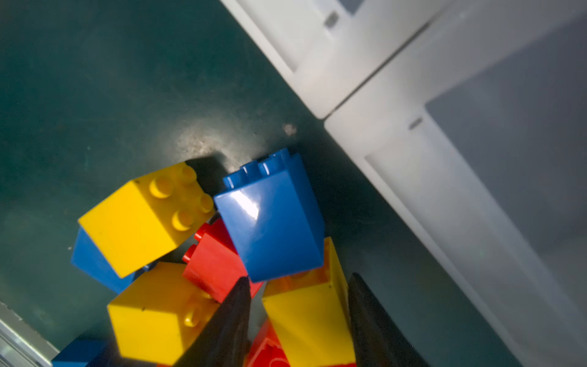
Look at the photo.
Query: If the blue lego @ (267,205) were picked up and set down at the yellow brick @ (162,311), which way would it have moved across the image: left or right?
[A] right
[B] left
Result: [B] left
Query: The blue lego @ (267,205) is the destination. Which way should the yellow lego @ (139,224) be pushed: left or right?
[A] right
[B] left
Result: [A] right
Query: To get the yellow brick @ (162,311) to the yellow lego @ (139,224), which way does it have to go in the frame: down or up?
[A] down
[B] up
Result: [B] up
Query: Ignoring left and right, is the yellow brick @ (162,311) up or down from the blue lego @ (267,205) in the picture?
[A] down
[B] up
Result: [A] down
